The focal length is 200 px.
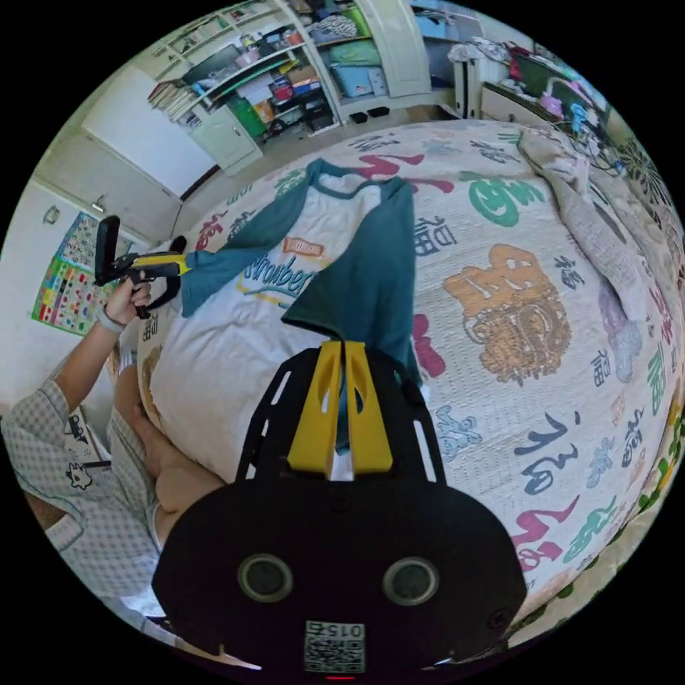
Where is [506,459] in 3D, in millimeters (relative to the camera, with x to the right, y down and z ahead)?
(187, 128, 160)

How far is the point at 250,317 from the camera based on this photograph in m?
0.286

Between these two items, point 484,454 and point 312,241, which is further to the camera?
point 312,241

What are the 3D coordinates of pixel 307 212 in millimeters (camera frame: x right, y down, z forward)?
(-60, -230, 297)

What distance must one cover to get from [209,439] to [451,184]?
22.78 inches

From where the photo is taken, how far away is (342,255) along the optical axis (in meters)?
0.254

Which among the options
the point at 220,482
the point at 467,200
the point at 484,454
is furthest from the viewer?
the point at 220,482

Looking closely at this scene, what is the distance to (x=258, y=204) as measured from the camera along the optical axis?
0.356 meters

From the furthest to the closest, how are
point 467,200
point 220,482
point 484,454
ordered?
point 220,482 → point 467,200 → point 484,454

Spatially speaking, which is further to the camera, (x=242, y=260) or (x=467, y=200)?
(x=242, y=260)

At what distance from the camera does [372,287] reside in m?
0.231

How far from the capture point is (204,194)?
141.1 cm

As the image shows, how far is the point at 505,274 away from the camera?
0.646 ft

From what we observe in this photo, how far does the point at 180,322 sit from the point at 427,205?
0.521 meters

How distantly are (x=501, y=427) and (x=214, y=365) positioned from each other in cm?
41.5

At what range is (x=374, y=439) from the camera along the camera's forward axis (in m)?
0.066

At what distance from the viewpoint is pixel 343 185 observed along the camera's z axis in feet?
0.946

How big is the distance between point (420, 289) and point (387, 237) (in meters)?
0.082

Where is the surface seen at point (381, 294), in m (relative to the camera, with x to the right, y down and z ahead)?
(0.045, -0.062, 0.228)

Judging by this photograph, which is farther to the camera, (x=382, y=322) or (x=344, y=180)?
(x=344, y=180)

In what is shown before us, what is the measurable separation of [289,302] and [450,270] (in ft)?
0.725

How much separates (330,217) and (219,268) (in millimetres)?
207

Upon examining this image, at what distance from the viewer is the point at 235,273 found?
307 mm
